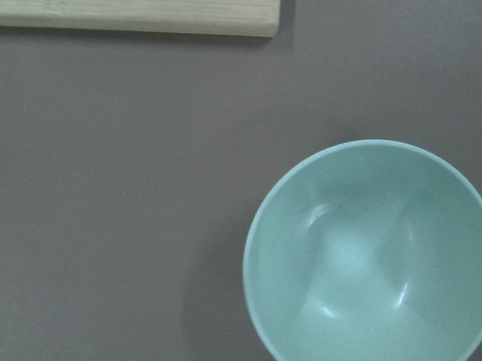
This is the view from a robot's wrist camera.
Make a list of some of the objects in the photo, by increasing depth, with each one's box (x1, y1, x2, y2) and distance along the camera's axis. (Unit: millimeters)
1. wooden cutting board: [0, 0, 280, 37]; 223 mm
2. light green bowl: [243, 140, 482, 361]; 230 mm

